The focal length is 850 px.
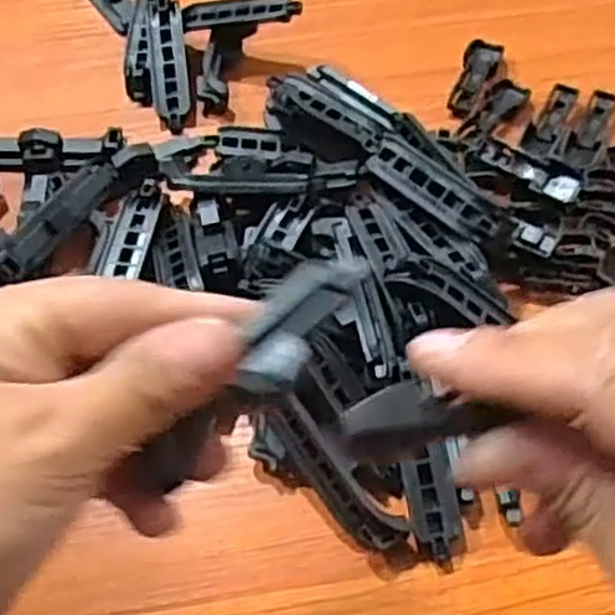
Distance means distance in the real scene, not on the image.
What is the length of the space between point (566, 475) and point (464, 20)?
1.141ft

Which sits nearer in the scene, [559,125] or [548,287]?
[548,287]

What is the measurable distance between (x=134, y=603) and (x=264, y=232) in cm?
15.8

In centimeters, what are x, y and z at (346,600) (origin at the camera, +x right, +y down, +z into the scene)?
(1.4, 10.5, 30.9)

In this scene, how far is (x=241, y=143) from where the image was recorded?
0.399m

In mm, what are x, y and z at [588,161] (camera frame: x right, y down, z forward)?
(132, -69, 405)

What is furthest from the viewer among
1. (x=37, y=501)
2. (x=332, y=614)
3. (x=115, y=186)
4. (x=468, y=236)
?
(x=115, y=186)

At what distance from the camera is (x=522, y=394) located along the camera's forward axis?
165 mm

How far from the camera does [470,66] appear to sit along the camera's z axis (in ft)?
1.448

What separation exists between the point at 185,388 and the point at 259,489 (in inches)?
5.72

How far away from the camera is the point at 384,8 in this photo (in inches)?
18.85

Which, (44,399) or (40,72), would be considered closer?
(44,399)

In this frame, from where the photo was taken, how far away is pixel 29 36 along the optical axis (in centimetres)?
47.2

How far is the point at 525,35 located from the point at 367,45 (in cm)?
8.4

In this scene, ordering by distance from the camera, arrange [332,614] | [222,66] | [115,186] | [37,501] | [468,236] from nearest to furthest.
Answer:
1. [37,501]
2. [332,614]
3. [468,236]
4. [115,186]
5. [222,66]

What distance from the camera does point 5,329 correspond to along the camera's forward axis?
190 millimetres

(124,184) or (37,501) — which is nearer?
(37,501)

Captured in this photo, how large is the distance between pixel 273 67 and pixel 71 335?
28.9cm

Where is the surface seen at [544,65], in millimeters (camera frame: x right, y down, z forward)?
(124, -126, 447)

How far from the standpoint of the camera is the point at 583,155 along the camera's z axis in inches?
16.04

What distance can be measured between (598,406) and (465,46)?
33.3 cm

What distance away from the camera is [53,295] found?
19.9cm

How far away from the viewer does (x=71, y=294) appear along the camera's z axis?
20.1 centimetres
